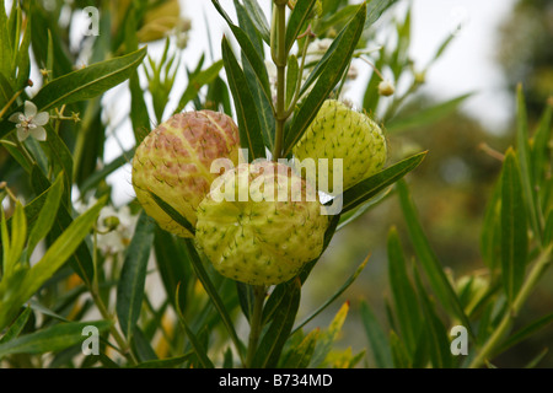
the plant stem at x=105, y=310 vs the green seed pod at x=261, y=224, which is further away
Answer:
plant stem
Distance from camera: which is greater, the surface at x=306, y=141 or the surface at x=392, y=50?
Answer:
surface at x=392, y=50
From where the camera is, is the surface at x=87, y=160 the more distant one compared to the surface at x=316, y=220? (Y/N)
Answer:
Y
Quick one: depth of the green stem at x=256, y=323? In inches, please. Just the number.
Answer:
17.9
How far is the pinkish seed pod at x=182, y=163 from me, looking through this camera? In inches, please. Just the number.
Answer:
15.8
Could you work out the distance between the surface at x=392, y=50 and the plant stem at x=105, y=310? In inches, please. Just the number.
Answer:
12.3
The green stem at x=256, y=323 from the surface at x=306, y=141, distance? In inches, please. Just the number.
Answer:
3.9
